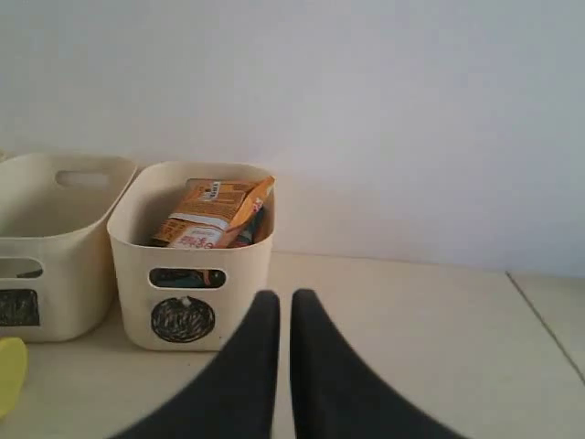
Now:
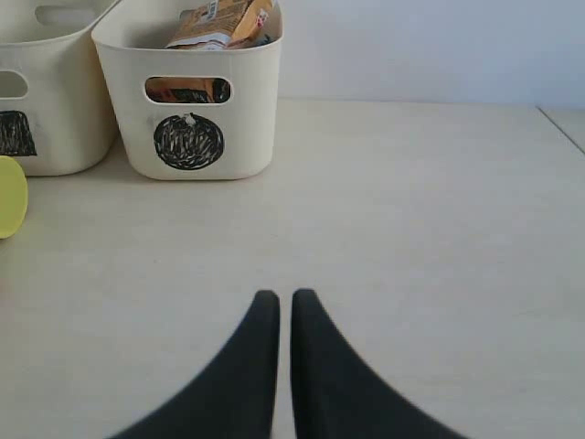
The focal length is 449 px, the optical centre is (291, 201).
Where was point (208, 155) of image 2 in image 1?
[199, 330]
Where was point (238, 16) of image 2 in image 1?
[236, 206]
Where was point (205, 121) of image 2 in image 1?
[199, 302]
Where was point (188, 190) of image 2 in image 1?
[178, 362]
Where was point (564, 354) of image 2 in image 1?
out of view
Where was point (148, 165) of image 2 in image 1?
[142, 337]
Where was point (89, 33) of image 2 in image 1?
[104, 224]
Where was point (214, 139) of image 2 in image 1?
[206, 317]
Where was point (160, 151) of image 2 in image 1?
[155, 326]
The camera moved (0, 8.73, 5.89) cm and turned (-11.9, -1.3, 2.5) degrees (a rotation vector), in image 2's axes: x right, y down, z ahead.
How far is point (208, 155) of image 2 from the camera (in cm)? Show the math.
In image 1: (199, 330)
Lens distortion: small
Corrected for the turn = (199, 330) rotated by (11.9, 1.3, -2.5) degrees = (216, 237)
Shift in y = 237 - 155 = 82 px
Pixels from centre = 237 - 201 = 36 px
Depth = (focal length * move down - pixels from centre * move ahead) / shift = (449 * 8.73 - 36 * 5.89) / 82 = (3919.77 - 212.04) / 82 = 3707.73 / 82 = 45.2 cm
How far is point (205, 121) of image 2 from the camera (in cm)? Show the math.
In image 1: (199, 302)
Lens distortion: small
Corrected for the turn = (199, 302) rotated by (11.9, 1.3, -2.5) degrees = (214, 210)
Shift in y = 210 - 121 = 89 px
Pixels from centre = 210 - 201 = 9 px
Depth = (focal length * move down - pixels from centre * move ahead) / shift = (449 * 8.73 - 9 * 5.89) / 89 = (3919.77 - 53.01) / 89 = 3866.76 / 89 = 43.4 cm
